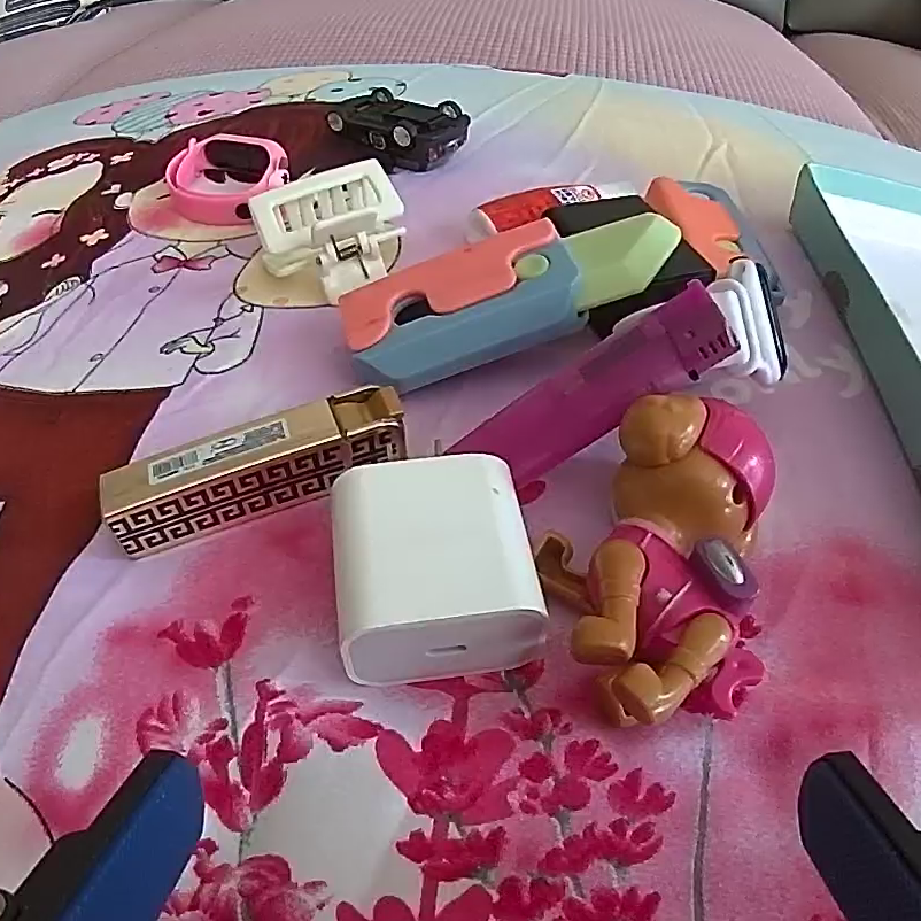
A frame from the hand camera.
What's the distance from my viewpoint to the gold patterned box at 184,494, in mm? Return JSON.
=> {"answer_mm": 157}
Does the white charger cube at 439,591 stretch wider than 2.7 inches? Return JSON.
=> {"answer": false}
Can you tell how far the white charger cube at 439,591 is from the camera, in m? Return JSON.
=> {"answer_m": 0.135}
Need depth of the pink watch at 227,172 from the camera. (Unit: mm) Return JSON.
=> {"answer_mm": 278}
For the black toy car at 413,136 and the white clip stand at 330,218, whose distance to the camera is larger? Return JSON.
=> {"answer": "black toy car"}
